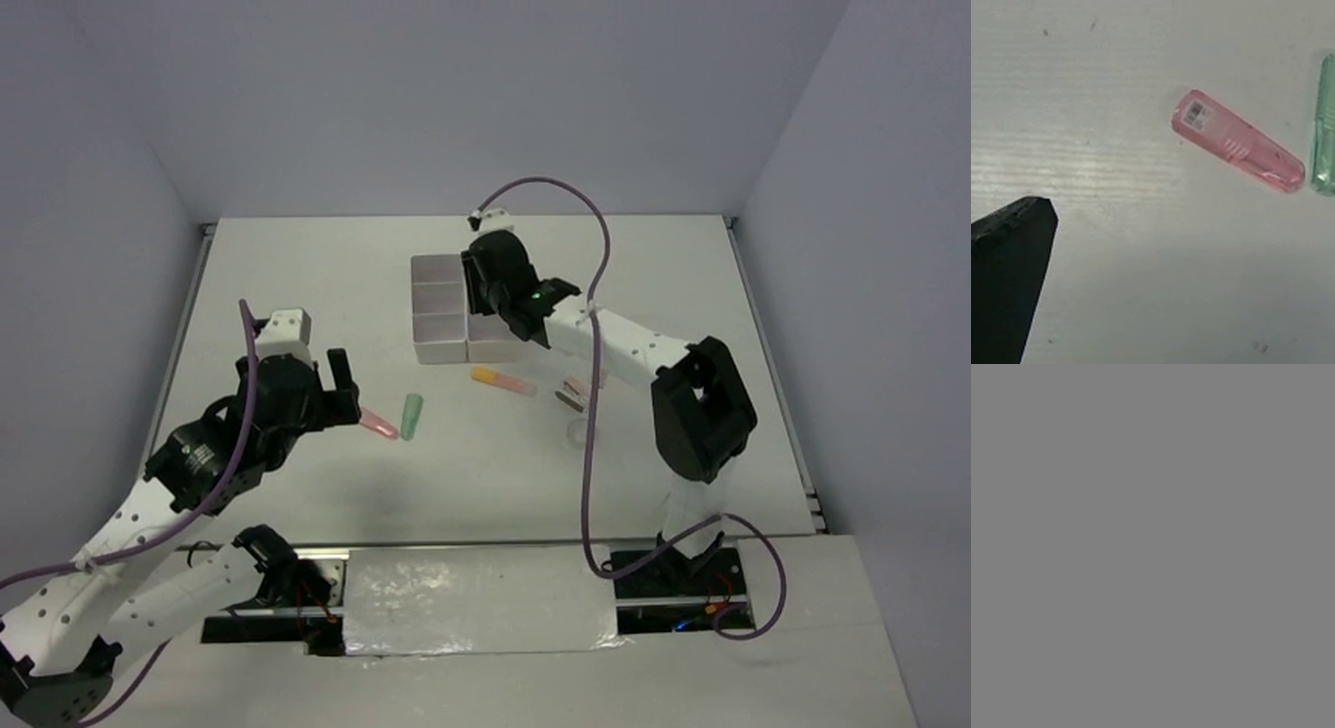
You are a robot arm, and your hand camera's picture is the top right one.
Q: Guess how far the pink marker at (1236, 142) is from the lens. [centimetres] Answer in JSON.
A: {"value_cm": 35.2}
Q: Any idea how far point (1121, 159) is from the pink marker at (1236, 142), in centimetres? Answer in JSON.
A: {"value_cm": 6.7}
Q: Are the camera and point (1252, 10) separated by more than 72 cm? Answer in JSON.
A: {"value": false}
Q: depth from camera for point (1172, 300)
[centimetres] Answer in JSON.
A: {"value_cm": 35.9}
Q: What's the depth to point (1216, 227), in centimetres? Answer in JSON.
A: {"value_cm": 36.1}
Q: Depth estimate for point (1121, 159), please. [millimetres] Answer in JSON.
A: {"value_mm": 364}
